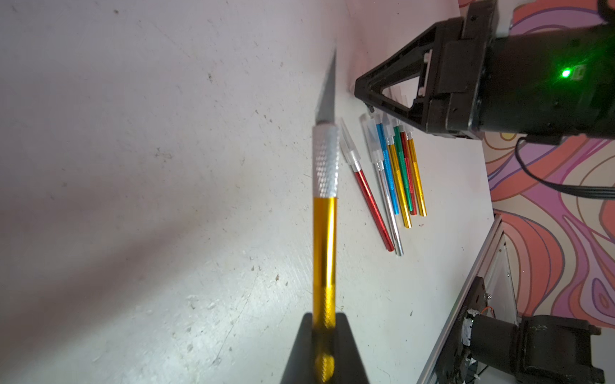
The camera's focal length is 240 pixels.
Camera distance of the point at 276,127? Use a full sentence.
The range from the camera to the point at 276,127 is 173 mm.
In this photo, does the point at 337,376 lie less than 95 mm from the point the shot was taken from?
Yes.
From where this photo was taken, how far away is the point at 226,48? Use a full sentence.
Seen from the camera, the point at 226,48 lies at a depth of 152 mm.
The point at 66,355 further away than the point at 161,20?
No.
